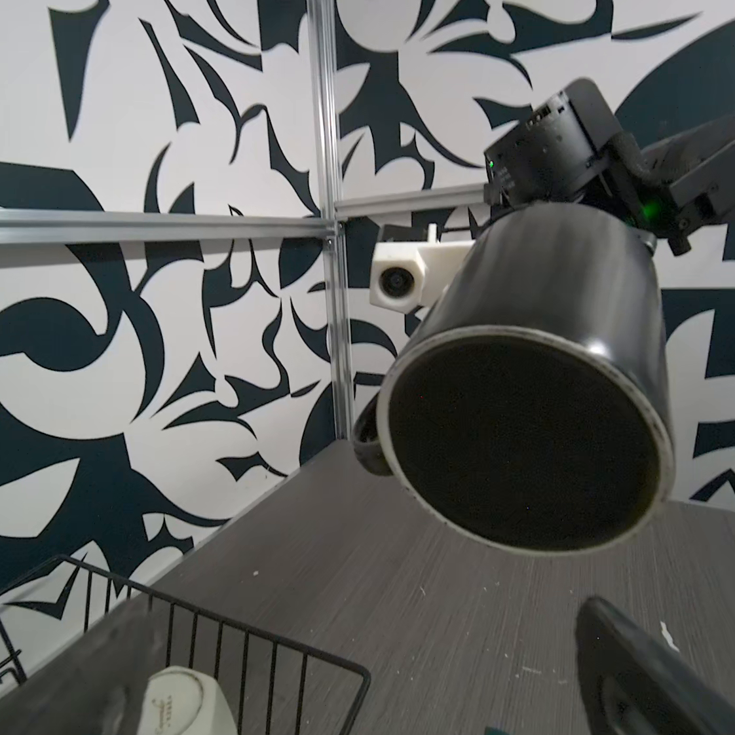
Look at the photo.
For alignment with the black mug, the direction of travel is right.
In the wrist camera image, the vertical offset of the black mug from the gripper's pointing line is 3 cm up.
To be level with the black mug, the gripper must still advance 4 cm.
